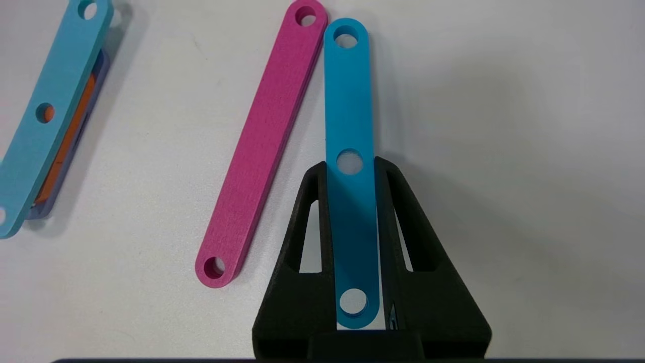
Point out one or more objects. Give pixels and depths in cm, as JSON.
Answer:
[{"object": "pink strip", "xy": [261, 146], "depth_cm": 13.7}, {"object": "blue strip", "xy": [349, 101], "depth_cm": 12.8}]

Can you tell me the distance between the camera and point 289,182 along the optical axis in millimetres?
141

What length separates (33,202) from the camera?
0.475 feet

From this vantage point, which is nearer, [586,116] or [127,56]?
[586,116]

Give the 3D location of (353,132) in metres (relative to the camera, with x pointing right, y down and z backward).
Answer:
(0.011, -0.020, -0.127)

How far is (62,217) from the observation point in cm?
15.3

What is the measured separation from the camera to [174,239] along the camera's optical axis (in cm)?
14.5

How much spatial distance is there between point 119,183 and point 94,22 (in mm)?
72

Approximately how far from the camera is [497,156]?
0.132 m

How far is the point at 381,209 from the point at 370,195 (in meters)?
0.015

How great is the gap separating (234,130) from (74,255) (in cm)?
9.5

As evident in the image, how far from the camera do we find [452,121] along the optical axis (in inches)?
5.30

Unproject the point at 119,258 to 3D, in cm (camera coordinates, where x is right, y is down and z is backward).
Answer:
(-9.3, 3.3, -14.8)

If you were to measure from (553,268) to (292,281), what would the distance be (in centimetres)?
10.6

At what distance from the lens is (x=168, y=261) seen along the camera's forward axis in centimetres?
14.5

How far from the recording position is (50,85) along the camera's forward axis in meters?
0.145

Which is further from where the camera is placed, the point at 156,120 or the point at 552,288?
the point at 156,120
